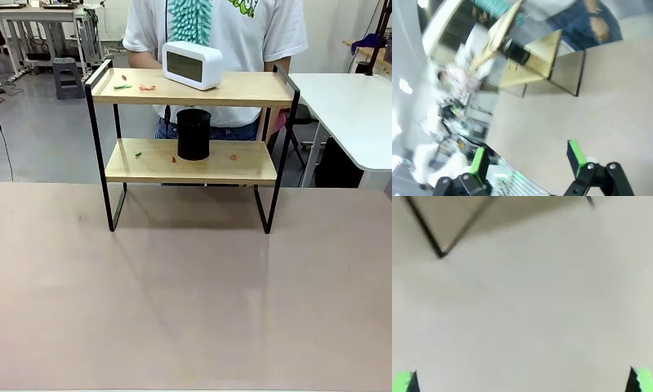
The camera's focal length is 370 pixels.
Tell which is farther away: the spot at pixel (599, 202) or the spot at pixel (559, 389). The spot at pixel (599, 202)
Checking: how far is the spot at pixel (529, 303) from the spot at pixel (456, 303)? 12.2 cm
Say the depth of the spot at pixel (567, 378). 54.2 cm
What's the z-distance of the spot at pixel (529, 303) from the camera? 55.4 cm
Please estimate how far the spot at pixel (559, 389) lies from the spot at pixel (408, 273). 26.8 cm
